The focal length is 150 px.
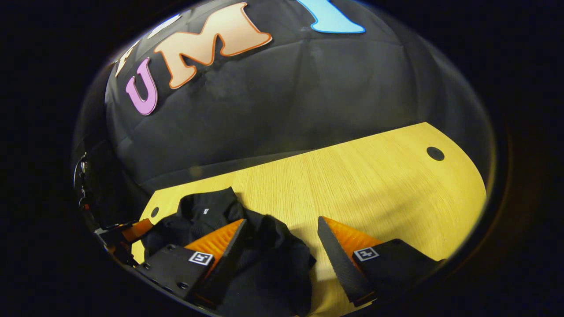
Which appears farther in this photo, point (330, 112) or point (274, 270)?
point (330, 112)

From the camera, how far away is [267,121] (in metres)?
0.388

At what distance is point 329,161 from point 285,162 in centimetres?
10.1

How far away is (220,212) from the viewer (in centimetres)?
23.7

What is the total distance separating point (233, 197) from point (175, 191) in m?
0.286

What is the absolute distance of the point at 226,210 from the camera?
0.782ft

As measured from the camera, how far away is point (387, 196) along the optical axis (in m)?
0.181

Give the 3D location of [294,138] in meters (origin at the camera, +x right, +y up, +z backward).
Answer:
(0.047, 0.112, -0.416)

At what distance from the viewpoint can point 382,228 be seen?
0.148m

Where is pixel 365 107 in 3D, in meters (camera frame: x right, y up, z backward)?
(0.241, 0.205, -0.312)

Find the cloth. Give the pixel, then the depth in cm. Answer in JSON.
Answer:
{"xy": [264, 251], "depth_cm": 16.7}

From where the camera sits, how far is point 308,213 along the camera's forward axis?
0.214 meters

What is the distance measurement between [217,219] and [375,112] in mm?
491

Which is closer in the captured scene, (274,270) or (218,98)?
(274,270)

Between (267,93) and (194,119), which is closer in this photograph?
(267,93)

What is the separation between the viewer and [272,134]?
0.415 m

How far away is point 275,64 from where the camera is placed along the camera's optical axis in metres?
0.271

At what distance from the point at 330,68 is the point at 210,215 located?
1.543ft
